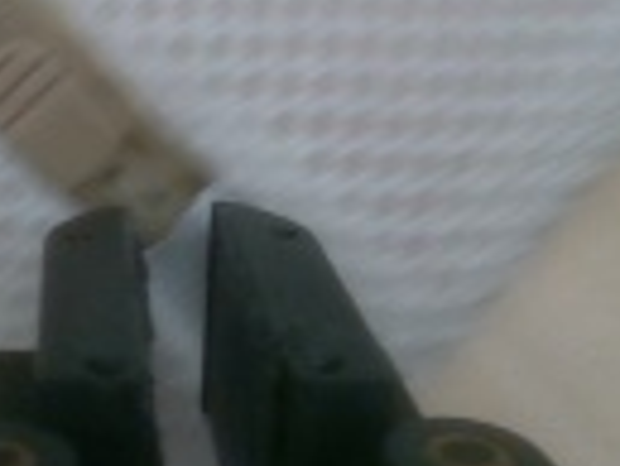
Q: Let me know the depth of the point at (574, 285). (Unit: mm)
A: Around 129 mm
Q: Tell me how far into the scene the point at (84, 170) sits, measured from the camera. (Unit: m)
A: Around 0.108 m
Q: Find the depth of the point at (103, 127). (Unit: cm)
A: Around 11.4 cm
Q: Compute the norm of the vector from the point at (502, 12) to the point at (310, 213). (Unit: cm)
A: Around 3.4 cm
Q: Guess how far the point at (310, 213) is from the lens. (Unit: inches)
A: Around 4.4 in
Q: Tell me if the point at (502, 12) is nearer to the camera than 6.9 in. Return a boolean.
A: True
